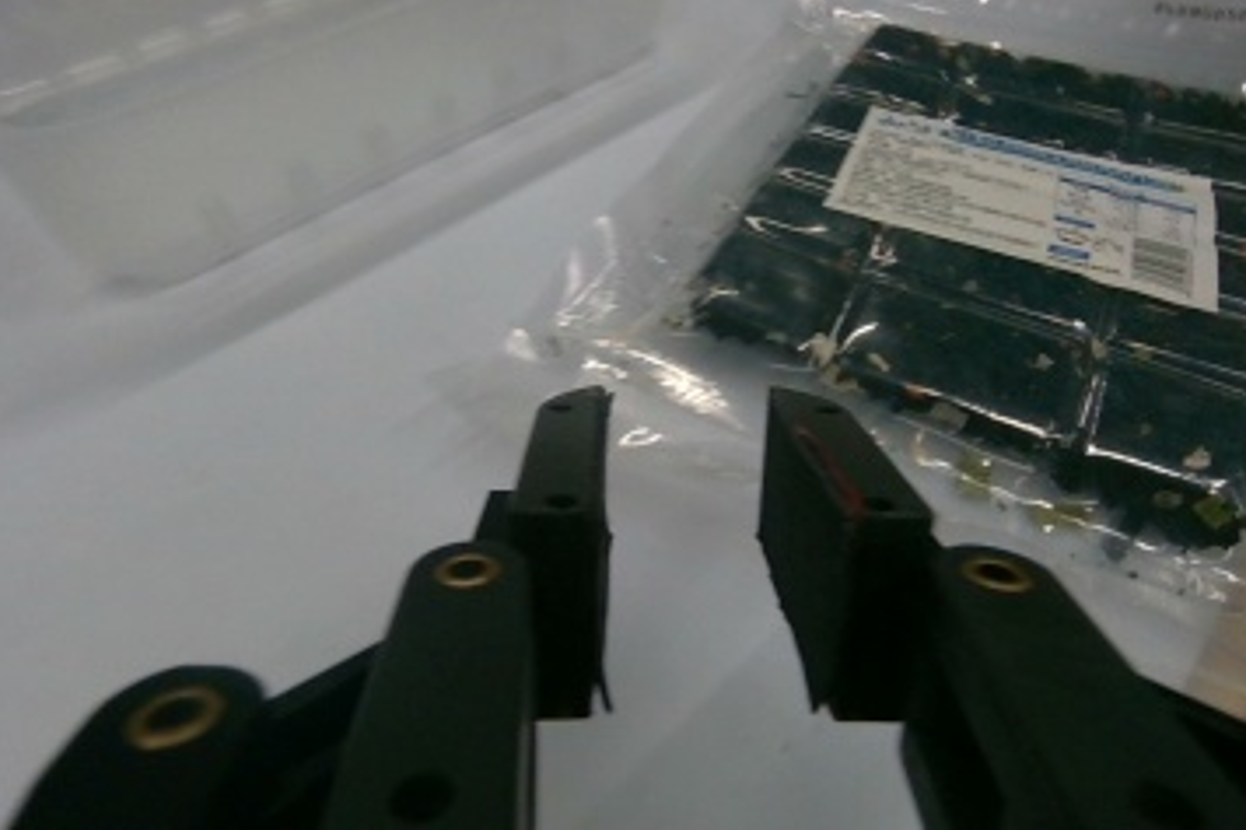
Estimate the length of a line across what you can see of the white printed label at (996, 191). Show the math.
Actual span ≈ 9.7 cm
Opposite edges: (849, 155), (1212, 246)
Span in the image = √((1212 - 849)² + (246 - 155)²) = 374 px
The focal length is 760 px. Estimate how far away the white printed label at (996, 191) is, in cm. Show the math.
Distance from the camera = focal length · actual span / span in the image = 760 · 9.7 / 374 = 19.7 cm
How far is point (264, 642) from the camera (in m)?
0.146
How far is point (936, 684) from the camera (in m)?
0.070
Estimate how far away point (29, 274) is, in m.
0.212
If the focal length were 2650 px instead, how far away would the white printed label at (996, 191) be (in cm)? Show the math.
Distance from the camera = focal length · actual span / span in the image = 2650 · 9.7 / 374 = 68.7 cm
